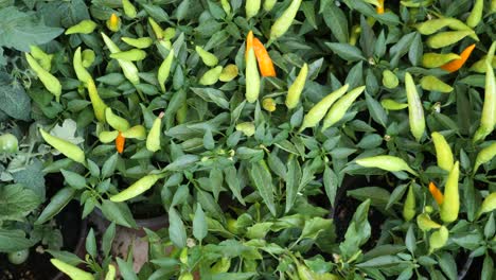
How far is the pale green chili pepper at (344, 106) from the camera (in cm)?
95.0
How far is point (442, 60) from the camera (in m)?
1.002
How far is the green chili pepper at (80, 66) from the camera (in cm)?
99.6
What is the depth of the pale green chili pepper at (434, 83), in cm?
98.7
